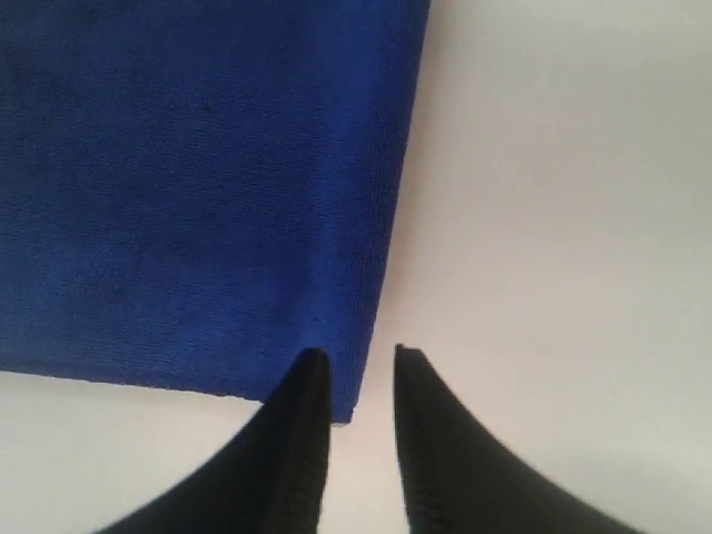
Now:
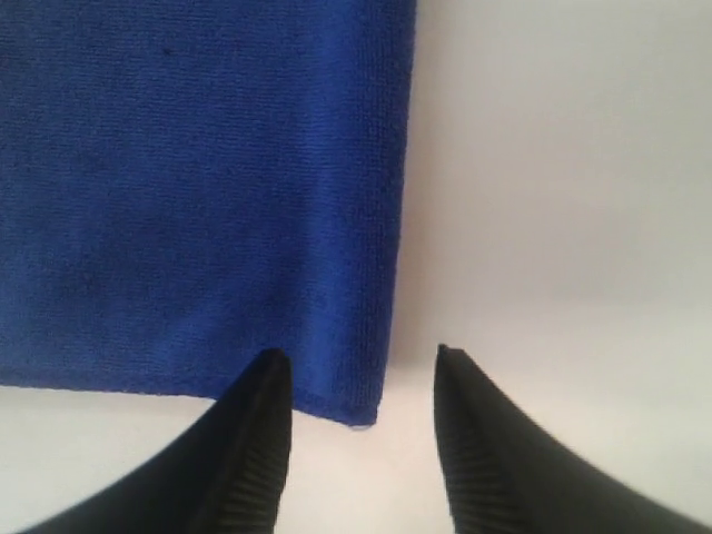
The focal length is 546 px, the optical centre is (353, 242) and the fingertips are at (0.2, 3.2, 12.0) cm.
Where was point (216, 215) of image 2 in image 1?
[234, 244]
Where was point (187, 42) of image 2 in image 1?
[226, 103]
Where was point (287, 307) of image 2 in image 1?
[287, 324]
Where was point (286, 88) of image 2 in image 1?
[304, 149]
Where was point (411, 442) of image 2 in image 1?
[378, 438]
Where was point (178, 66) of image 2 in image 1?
[216, 120]
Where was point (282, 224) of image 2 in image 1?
[289, 257]
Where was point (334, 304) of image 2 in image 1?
[327, 325]
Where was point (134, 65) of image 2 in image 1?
[178, 115]
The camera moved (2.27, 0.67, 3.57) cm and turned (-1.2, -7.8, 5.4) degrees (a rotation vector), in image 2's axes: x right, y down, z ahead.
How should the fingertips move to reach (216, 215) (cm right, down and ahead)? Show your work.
Match in image 1: (234, 244)
Lens distortion: small
Corrected for the turn = (234, 244) rotated by (1.2, 7.8, -5.4) degrees = (310, 240)
Disparity in x = 310 - 216 = 94 px
Pixels from centre = 310 - 353 = -43 px
Depth = (focal length * move right - pixels from centre * move ahead) / disparity = (546 * 2.27 - (-43) * 3.57) / 94 = (1239.42 - (-153.51)) / 94 = 1392.93 / 94 = 14.8 cm
Right of the camera = (x - centre x) * depth / focal length = (216 - 353) * 14.8 / 546 = -3.7 cm
Down from the camera = (y - centre y) * depth / focal length = (215 - 242) * 14.8 / 546 = -0.7 cm
Offset = (right, down, depth) - fingertips = (-3.7, -0.7, 14.8) - (0.2, 3.2, 12.0) = (-3.9, -3.9, 2.8) cm
Is that point where the fingertips would close? no
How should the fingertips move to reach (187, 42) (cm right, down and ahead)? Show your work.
Match in image 1: (226, 103)
Lens distortion: small
Corrected for the turn = (226, 103) rotated by (1.2, 7.8, -5.4) degrees = (289, 103)
Disparity in x = 289 - 187 = 102 px
Pixels from centre = 289 - 353 = -64 px
Depth = (focal length * move right - pixels from centre * move ahead) / disparity = (546 * 2.27 - (-64) * 3.57) / 102 = (1239.42 - (-228.48)) / 102 = 1467.9 / 102 = 14.4 cm
Right of the camera = (x - centre x) * depth / focal length = (187 - 353) * 14.4 / 546 = -4.4 cm
Down from the camera = (y - centre y) * depth / focal length = (42 - 242) * 14.4 / 546 = -5.3 cm
Offset = (right, down, depth) - fingertips = (-4.4, -5.3, 14.4) - (0.2, 3.2, 12.0) = (-4.6, -8.5, 2.4) cm
Is that point where the fingertips would close? no
